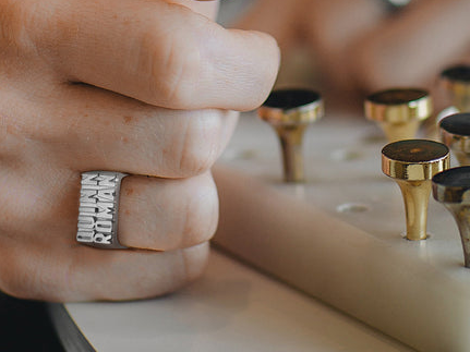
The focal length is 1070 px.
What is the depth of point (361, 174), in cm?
35.2
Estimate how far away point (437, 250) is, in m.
0.292
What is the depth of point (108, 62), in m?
0.288
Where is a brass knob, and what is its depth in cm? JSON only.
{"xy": [414, 177], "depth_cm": 28.8}
